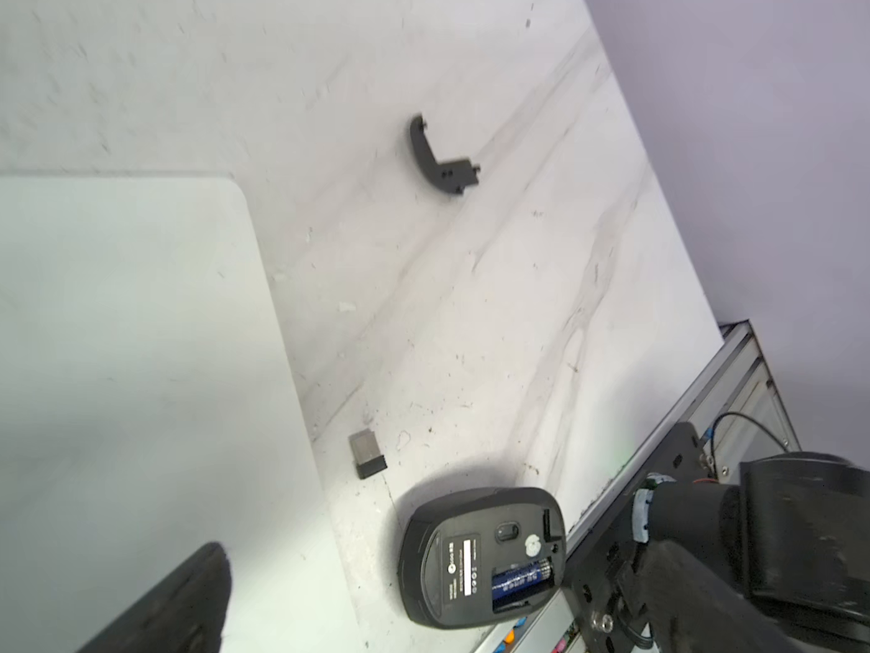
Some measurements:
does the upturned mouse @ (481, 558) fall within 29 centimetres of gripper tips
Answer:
Yes.
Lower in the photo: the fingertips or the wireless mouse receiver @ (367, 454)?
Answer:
The fingertips.
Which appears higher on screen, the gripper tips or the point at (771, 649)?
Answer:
The gripper tips.
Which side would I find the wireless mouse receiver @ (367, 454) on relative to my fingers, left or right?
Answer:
Left.
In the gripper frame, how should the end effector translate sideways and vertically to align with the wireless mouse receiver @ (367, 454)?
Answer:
39 millimetres left / 60 millimetres down.
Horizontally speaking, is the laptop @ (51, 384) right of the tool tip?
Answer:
No.
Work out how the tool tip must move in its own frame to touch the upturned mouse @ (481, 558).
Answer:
18 millimetres right / 99 millimetres down / 75 millimetres forward.
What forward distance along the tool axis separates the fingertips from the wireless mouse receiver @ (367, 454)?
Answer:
101 millimetres.
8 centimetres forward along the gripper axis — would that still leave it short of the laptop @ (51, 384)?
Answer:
No.
